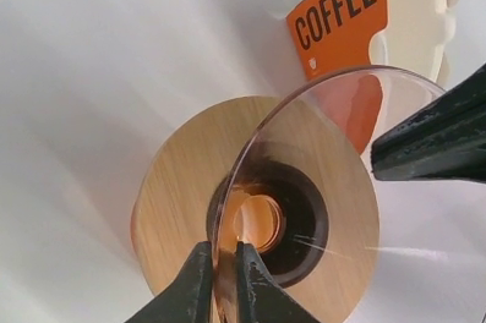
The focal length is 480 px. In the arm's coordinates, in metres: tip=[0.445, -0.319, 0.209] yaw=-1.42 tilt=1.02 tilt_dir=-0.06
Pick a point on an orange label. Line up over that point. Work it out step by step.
Orange label: at (332, 26)
Spot straight below the gripper: (182, 250)
Gap right in the image ≈ 0.122 m
Gap up in the image ≈ 0.152 m
Image right, in the arm's axes = (cos(yaw), sin(yaw)) = (cos(-1.42), sin(-1.42)) = (0.150, -0.989)
Image up, in the arm's axes = (-sin(yaw), cos(yaw)) = (0.989, 0.150)
Move = gap right * image right + gap up * image up = 0.122 * (0.150, -0.989) + 0.152 * (0.989, 0.150) = (0.169, -0.098) m
Goal = tip + move = (0.445, -0.319) + (0.169, -0.098) = (0.614, -0.417) m
Length of the move = sqrt(0.169^2 + (-0.098)^2) = 0.195 m
Lined up already (within 0.02 m)? 0.195 >= 0.02, so no
